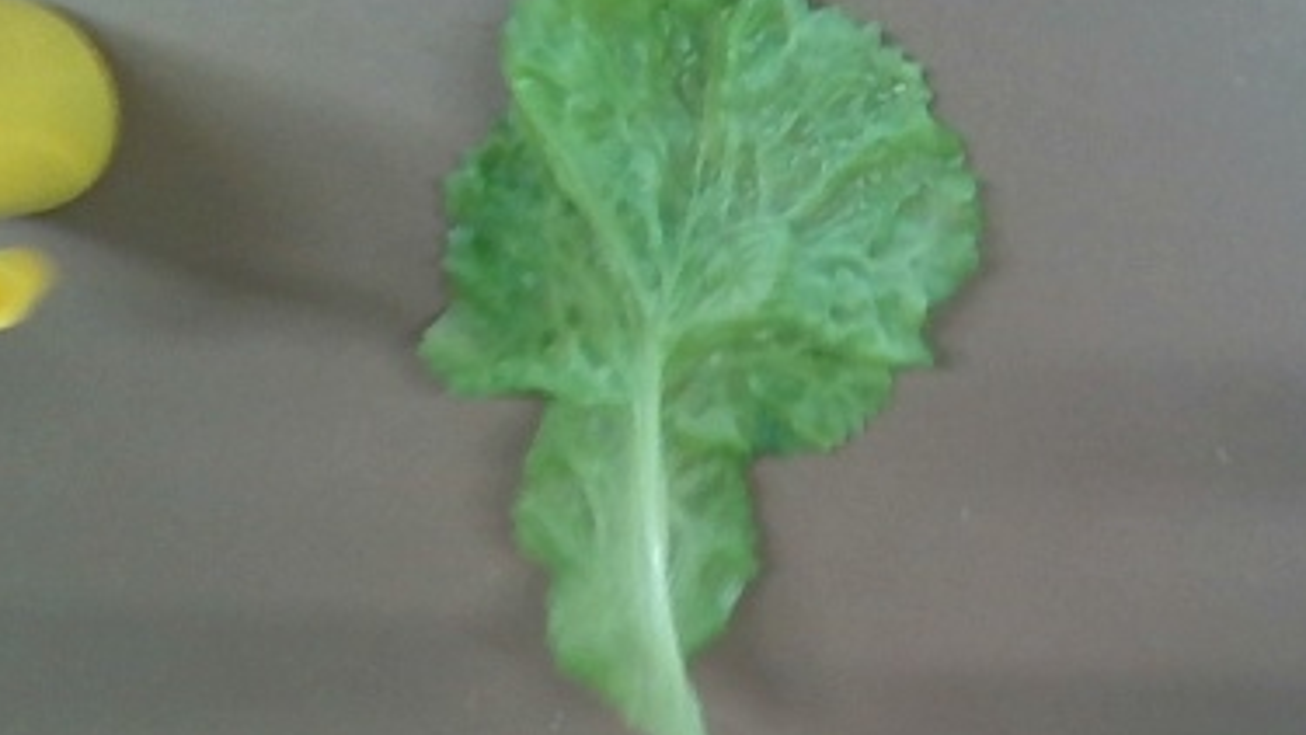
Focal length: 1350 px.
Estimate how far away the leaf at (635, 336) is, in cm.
30.0
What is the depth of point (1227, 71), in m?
0.298
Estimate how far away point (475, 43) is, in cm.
29.8
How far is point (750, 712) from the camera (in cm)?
34.0
